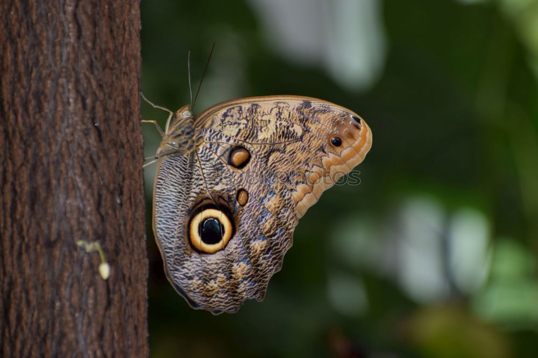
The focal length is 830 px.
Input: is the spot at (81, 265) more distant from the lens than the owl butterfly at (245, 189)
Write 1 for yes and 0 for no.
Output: 0
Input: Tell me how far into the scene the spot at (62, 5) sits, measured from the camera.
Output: 8.4 inches
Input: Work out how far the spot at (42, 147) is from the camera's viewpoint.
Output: 8.3 inches
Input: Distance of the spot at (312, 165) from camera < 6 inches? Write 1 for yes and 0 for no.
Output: 0
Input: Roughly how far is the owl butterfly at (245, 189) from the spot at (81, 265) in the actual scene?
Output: 3.1 inches
